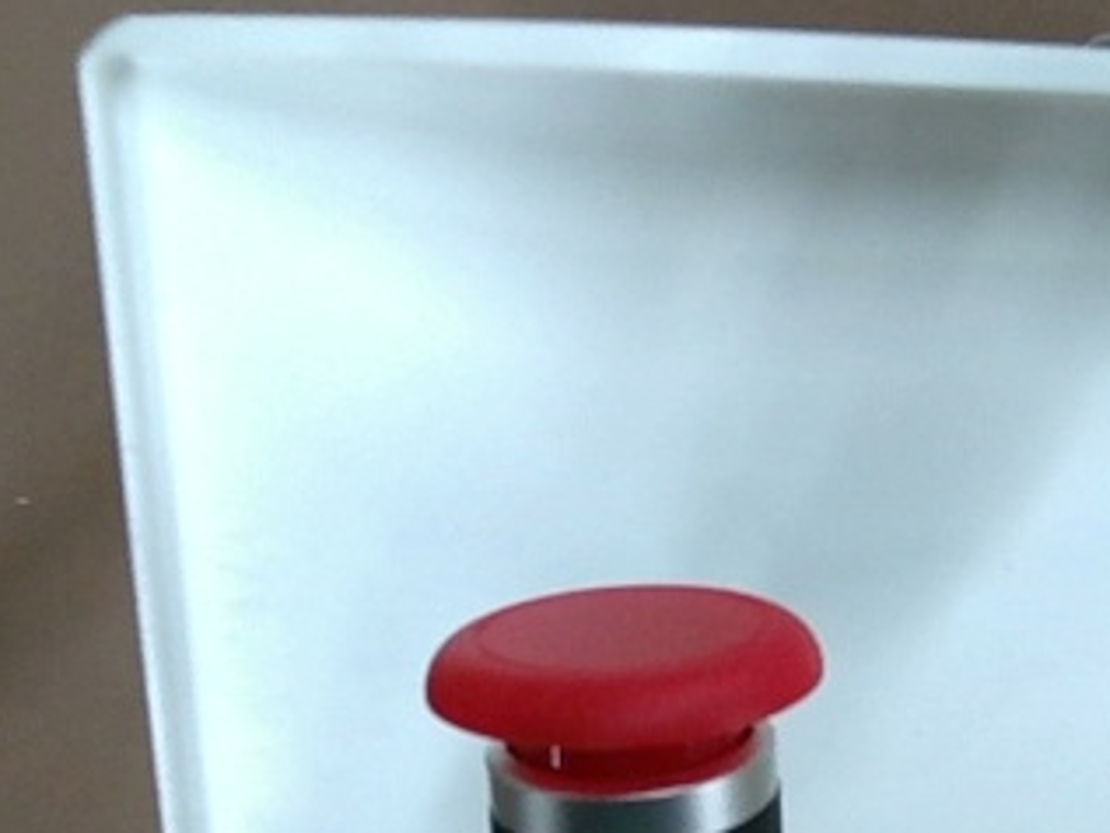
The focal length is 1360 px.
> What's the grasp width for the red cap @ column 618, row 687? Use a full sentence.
The span of the red cap @ column 618, row 687 from edge to edge is 3.7 centimeters.
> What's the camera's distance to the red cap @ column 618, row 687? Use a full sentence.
Relative to the camera, the red cap @ column 618, row 687 sits at a depth of 12.7 centimeters.
